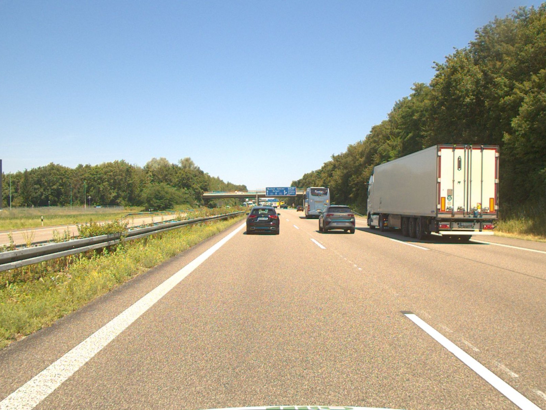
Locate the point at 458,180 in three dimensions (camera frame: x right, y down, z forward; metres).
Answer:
(7.44, -0.92, 22.01)

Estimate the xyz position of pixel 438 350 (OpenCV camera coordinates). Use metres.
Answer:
(1.78, 1.49, 5.89)

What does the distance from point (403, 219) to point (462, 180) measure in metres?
7.14

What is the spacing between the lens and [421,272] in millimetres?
12772

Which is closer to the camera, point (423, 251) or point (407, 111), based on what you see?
point (423, 251)

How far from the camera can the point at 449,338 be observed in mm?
6446

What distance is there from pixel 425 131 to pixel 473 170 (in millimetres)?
45026

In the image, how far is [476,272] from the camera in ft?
42.7

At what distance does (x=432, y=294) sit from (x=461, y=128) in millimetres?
41271

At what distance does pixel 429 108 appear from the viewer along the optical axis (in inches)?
2443

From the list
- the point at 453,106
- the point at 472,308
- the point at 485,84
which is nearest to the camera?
the point at 472,308

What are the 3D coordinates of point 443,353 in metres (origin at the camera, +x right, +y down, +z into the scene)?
(1.78, 1.47, 5.71)

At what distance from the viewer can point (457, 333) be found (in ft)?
21.9

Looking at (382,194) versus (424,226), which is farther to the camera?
(382,194)

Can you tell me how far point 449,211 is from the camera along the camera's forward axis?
2204 cm

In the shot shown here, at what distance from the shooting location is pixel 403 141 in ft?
237

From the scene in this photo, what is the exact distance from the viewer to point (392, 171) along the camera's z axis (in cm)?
3117

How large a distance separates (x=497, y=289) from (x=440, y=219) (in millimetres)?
14495

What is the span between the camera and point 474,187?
72.3ft

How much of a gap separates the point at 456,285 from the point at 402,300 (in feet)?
7.20

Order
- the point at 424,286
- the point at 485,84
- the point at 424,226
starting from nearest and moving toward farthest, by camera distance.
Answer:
the point at 424,286 < the point at 424,226 < the point at 485,84

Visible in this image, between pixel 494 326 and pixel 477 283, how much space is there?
4.06 meters

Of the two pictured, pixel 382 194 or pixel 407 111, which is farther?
pixel 407 111
